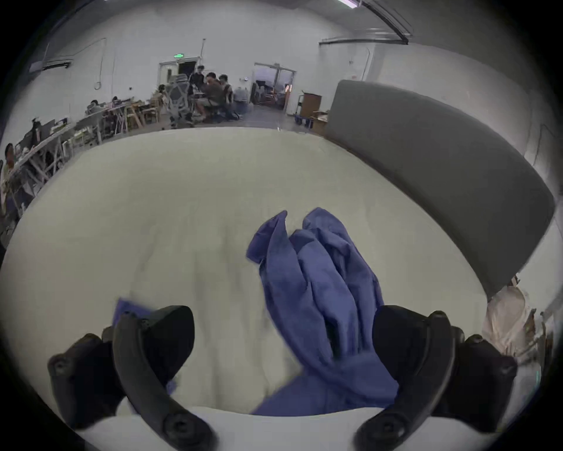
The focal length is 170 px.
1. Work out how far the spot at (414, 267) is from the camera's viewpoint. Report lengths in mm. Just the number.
312
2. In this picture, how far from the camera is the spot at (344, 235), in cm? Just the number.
32.5
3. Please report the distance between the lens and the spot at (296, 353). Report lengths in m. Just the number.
0.166
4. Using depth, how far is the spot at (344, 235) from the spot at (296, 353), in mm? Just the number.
237
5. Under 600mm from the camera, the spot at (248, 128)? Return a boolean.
false
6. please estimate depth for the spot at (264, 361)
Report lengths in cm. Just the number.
15.5
